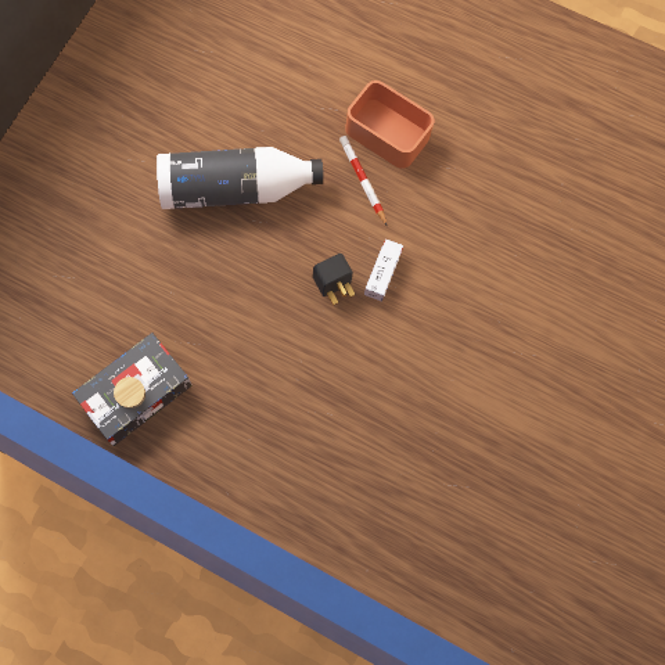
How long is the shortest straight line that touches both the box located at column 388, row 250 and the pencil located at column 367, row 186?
2.4 cm
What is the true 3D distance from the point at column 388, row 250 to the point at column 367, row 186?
9.2 cm
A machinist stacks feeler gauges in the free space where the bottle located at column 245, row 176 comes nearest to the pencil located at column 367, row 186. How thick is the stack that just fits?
4.3 cm
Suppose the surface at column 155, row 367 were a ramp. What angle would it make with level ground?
0°
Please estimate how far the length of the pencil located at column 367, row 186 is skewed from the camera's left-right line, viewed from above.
66°
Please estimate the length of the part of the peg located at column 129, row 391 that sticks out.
1.0 cm
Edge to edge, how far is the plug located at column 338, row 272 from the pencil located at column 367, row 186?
7.3 cm
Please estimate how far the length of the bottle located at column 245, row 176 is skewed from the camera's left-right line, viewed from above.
5°
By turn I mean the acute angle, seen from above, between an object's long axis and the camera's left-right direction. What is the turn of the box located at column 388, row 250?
69°
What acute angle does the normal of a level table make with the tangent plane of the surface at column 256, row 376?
90°
